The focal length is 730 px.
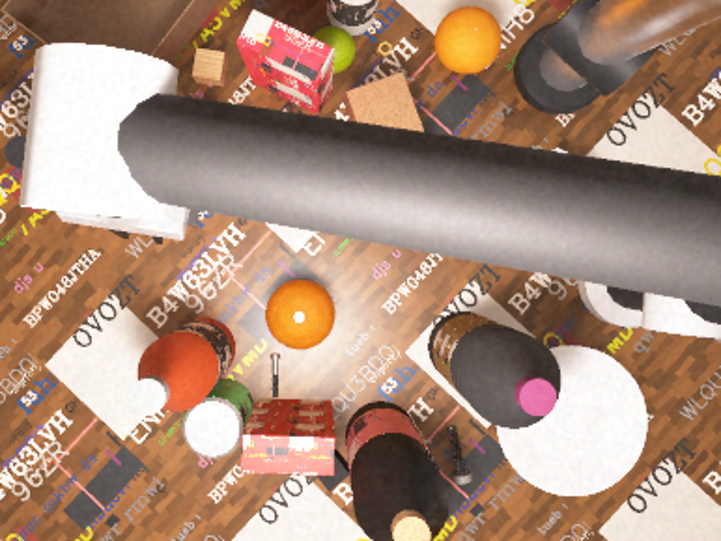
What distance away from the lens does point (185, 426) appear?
78.5 cm

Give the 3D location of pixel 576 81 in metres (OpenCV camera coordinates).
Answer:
(0.240, -0.215, 0.835)

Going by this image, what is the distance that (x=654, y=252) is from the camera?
34.6cm

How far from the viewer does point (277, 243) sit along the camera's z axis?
2.974ft

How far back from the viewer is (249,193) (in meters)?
0.37

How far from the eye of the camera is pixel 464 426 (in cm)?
92.6

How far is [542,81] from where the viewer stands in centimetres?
88.4

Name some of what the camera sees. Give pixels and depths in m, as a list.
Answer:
- block (210, 66): 0.861 m
- plate (581, 428): 0.930 m

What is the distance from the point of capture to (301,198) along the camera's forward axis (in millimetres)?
369

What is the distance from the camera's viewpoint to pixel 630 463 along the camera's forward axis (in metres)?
0.92

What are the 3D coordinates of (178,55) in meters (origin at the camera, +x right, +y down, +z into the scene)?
(-0.231, -0.272, 0.891)
